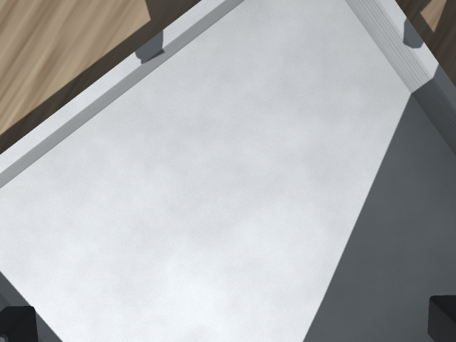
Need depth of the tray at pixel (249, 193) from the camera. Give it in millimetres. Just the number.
277
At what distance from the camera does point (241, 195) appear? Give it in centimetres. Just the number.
27.7
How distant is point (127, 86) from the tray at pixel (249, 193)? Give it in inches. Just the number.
4.0
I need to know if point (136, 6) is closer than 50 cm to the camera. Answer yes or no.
Yes
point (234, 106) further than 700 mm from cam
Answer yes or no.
No
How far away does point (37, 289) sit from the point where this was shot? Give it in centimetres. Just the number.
27.1
